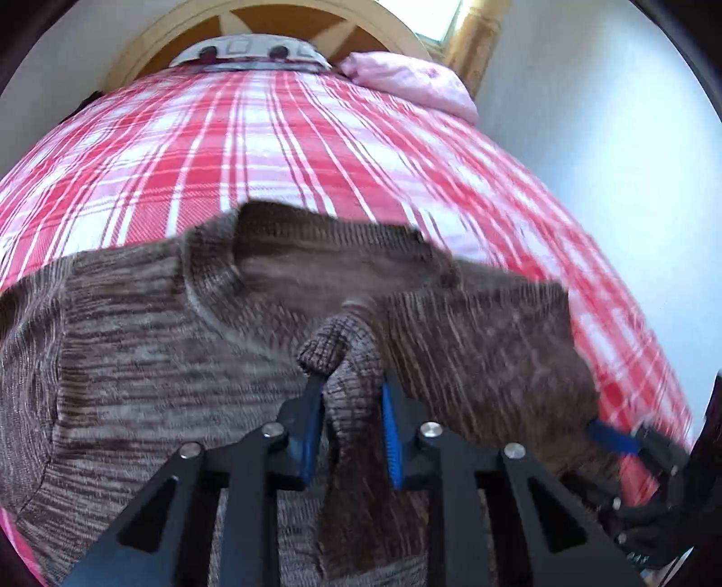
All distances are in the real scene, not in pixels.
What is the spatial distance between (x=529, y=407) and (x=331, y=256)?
0.164 metres

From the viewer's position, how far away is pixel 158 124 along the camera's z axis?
28.7 centimetres

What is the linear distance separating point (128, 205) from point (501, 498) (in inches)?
11.11

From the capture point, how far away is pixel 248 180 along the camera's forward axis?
21.4 cm

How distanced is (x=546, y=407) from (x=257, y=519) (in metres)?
0.182

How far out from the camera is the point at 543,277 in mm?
260

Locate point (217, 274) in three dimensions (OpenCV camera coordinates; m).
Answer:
(-0.075, -0.018, 0.141)

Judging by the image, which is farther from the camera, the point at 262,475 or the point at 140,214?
the point at 140,214

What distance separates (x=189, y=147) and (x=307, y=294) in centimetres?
25.6

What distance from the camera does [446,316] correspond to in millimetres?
170

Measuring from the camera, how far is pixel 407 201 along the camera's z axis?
26.5 cm

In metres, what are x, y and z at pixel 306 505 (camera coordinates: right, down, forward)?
(-0.020, 0.083, 0.093)

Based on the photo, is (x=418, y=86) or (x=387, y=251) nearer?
(x=387, y=251)

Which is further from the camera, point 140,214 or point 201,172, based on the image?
point 201,172

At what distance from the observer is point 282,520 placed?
8.6 cm

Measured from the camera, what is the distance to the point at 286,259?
16.6 centimetres

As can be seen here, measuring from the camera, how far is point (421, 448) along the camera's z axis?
0.070 meters

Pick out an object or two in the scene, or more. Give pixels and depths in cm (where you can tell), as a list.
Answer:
- bed (271, 148): 27.0 cm
- brown sweater (113, 361)
